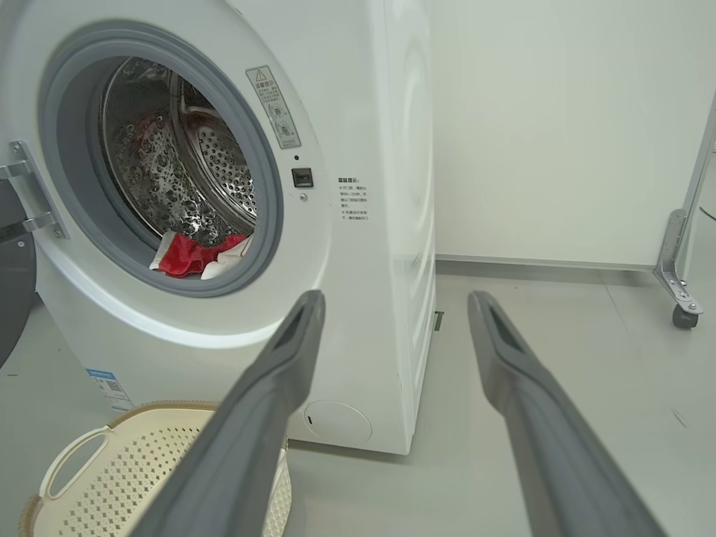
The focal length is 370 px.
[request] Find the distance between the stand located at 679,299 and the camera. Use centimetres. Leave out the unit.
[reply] 79.3
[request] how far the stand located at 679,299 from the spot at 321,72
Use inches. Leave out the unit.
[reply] 36.7
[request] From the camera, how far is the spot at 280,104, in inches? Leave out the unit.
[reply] 14.8
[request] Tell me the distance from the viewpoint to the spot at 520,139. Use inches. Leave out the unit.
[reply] 33.3
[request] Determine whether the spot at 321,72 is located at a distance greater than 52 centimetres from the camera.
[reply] Nope.
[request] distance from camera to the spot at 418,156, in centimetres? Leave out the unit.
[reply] 57.7
